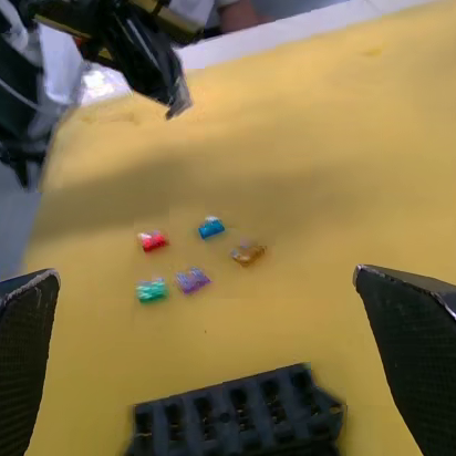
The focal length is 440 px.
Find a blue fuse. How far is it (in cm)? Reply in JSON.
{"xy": [211, 228], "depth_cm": 33.7}
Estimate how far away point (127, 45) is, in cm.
28.7
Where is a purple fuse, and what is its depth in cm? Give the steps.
Position in the image: (193, 279)
Edge pixels: (179, 287), (203, 272)
Size in the image = sqrt((203 - 179)^2 + (287 - 272)^2) = 28 px
Real size: about 2.0 cm
Distance = focal length * real size / size in the image = 440 * 2.0 / 28 = 31.4 cm
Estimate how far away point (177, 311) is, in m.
0.29
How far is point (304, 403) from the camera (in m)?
0.20
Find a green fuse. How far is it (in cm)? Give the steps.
Position in the image: (151, 290)
Edge pixels: (136, 294), (165, 286)
Size in the image = sqrt((165 - 136)^2 + (294 - 286)^2) = 30 px
Real size: about 2.2 cm
Distance = focal length * real size / size in the image = 440 * 2.2 / 30 = 32.3 cm
